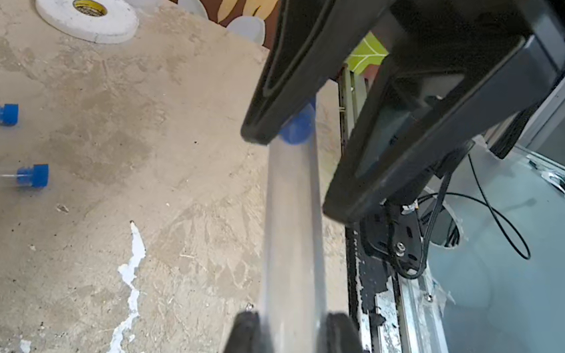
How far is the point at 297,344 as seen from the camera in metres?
0.093

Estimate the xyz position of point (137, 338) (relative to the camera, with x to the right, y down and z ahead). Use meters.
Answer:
(-0.095, 0.096, 0.324)

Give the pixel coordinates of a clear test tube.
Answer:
(291, 231)

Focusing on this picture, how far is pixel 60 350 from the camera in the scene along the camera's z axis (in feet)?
0.981

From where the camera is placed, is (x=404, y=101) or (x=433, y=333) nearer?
(x=404, y=101)

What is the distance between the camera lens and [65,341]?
0.303 metres

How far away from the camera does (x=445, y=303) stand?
0.480 m

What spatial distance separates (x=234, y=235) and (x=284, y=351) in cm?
33.2

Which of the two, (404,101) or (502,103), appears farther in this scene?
(404,101)

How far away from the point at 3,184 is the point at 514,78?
357 mm

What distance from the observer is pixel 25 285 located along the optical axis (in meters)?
0.313

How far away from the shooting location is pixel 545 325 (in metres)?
0.527

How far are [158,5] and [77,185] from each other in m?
0.372

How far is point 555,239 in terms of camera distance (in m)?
0.680

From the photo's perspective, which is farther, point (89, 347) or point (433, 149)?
point (89, 347)

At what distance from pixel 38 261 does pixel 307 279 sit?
0.285 metres

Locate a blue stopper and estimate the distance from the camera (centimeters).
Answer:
[5, 114], 38.1 centimeters

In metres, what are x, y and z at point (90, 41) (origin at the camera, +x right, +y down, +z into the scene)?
(-0.228, -0.153, 0.521)

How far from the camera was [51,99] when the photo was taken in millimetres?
432
